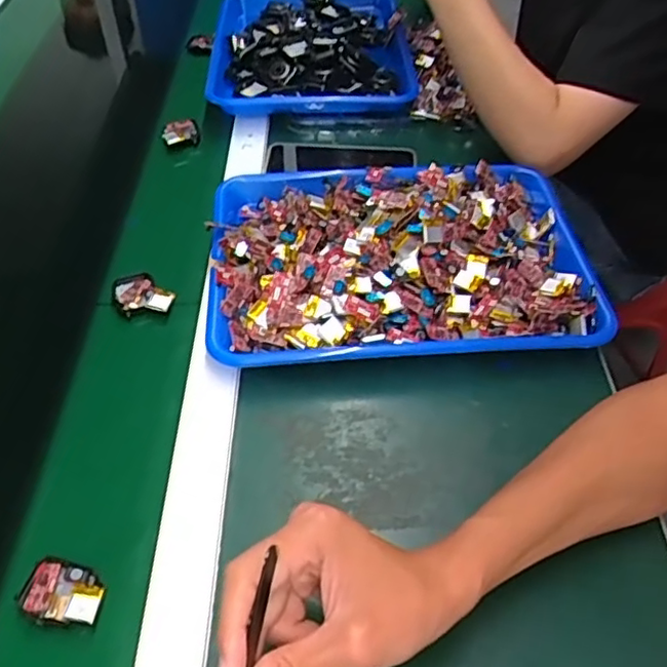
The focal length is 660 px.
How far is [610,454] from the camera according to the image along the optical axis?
0.411 meters

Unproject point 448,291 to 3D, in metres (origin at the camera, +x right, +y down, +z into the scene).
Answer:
(0.098, -0.035, 0.562)

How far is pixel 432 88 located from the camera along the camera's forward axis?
30.94 inches

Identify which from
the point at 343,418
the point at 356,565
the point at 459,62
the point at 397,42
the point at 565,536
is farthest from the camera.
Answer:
the point at 397,42

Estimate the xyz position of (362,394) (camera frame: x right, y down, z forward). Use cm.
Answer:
(2.3, 4.8, 52.1)

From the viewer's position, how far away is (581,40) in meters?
0.641

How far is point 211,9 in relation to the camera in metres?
1.178

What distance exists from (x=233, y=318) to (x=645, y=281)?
639 millimetres

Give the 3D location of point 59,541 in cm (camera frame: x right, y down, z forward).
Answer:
(-18.2, 13.8, 43.7)

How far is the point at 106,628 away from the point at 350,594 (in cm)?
17.7

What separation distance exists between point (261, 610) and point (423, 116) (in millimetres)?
617

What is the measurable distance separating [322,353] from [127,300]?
0.193 m

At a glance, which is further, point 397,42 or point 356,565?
point 397,42

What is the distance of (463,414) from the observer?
50.8 centimetres

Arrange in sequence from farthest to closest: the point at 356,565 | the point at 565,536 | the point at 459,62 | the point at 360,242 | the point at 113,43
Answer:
the point at 113,43 > the point at 459,62 > the point at 360,242 > the point at 565,536 > the point at 356,565

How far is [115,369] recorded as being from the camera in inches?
21.66

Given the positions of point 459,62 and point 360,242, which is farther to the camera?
point 459,62

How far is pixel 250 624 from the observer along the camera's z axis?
309 millimetres

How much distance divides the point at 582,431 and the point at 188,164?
54.3 centimetres

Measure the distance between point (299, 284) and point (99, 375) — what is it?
0.591 ft

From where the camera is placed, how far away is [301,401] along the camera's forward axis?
512mm

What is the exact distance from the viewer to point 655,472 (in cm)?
41.7

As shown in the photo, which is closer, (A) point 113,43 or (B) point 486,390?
(B) point 486,390
